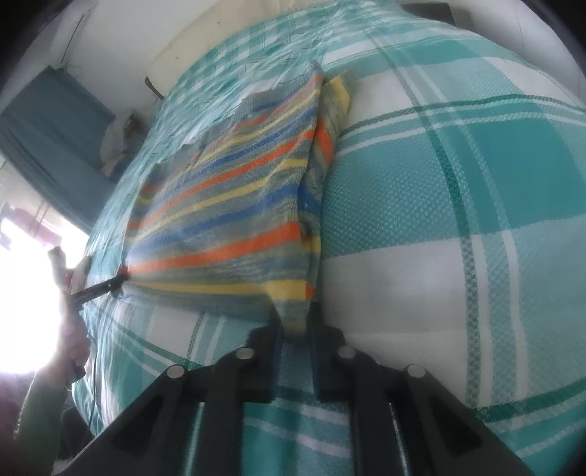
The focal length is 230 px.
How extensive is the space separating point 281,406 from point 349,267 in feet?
0.239

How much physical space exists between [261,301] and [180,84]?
1.619m

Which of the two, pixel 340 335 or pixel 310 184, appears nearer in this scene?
pixel 340 335

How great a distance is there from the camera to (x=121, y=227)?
15.15 inches

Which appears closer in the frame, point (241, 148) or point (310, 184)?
point (310, 184)

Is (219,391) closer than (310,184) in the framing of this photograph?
Yes

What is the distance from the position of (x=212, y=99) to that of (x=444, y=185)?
772mm

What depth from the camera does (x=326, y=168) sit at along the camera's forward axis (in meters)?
0.128

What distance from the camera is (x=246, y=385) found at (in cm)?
6.5

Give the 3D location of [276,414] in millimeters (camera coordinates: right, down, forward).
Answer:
(-9, 77, 85)

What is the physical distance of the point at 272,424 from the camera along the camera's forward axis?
0.082 meters

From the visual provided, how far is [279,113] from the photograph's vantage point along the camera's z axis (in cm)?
19.1

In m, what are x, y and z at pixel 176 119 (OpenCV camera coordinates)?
(-0.566, -0.618, 0.822)

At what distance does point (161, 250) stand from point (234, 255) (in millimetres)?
122

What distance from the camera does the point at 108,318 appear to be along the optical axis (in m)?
0.246

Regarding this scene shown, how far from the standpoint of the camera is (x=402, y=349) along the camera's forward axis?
7.1 cm

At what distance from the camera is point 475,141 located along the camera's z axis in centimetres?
7.9
